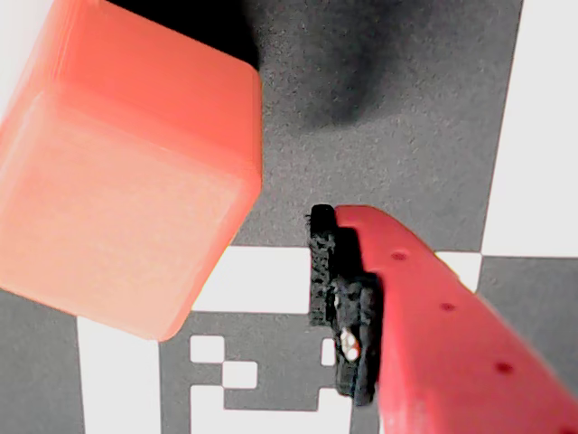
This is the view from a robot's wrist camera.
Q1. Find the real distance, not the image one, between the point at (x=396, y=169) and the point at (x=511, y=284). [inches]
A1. About 1.2 in.

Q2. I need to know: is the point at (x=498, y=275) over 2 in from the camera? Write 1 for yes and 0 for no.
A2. 1

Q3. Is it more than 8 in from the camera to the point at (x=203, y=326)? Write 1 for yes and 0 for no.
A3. 0

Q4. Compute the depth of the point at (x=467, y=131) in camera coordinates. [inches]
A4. About 3.5 in.

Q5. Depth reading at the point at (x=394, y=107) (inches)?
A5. About 3.4 in.

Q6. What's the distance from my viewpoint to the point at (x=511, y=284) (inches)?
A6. About 3.9 in.

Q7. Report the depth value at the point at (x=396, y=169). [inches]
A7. About 3.6 in.

